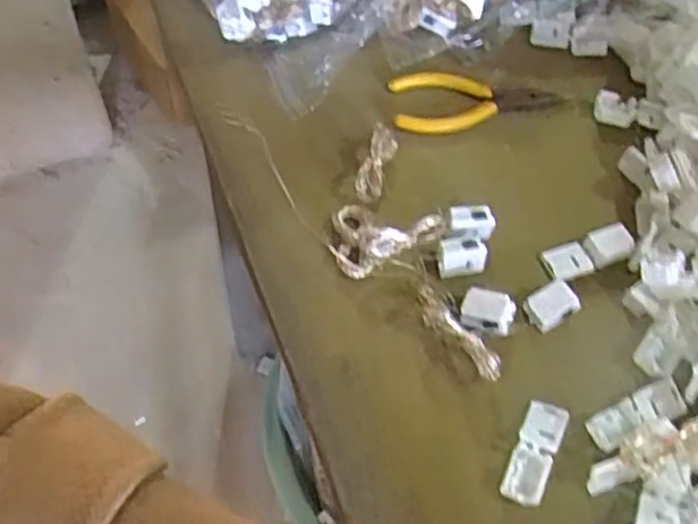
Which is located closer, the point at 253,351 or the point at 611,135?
the point at 611,135

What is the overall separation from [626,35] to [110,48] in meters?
1.192

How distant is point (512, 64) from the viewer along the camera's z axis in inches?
20.55

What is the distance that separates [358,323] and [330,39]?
214 millimetres

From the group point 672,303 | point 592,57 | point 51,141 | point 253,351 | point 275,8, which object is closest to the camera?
point 672,303

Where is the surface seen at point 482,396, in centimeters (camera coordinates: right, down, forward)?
(7.1, 7.1, 38.2)

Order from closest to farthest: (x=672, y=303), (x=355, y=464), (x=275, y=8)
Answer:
1. (x=355, y=464)
2. (x=672, y=303)
3. (x=275, y=8)

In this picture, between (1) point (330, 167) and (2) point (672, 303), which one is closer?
(2) point (672, 303)

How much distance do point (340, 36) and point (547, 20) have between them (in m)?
0.155

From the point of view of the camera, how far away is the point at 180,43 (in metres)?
0.518

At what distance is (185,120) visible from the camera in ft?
4.413

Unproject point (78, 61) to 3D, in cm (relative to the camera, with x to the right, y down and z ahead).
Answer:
(-43.0, -31.8, 114.8)

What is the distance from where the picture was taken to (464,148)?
1.552 ft

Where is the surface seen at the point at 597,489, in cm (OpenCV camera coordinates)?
(12.3, 11.2, 35.5)

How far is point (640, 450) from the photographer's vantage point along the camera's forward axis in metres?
0.348

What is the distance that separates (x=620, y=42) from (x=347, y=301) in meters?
0.282

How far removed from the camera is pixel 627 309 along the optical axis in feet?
1.355

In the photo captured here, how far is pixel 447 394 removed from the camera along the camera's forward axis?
38.1 cm

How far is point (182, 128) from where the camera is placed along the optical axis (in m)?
1.347

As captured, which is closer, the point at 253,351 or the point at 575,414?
the point at 575,414

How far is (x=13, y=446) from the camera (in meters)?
0.263

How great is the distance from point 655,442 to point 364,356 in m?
0.150

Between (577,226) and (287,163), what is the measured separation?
0.608 feet
